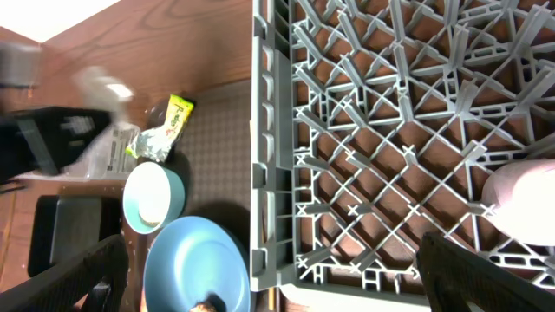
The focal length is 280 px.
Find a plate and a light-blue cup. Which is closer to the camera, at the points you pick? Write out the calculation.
Plate: pixel (195, 269), depth ≈ 45.6 cm
Light-blue cup: pixel (154, 190), depth ≈ 51.1 cm
Compare the depths: 45.6 < 51.1
Closer to the camera: plate
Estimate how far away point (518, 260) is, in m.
0.26
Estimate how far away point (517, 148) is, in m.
0.28
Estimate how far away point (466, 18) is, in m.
0.31
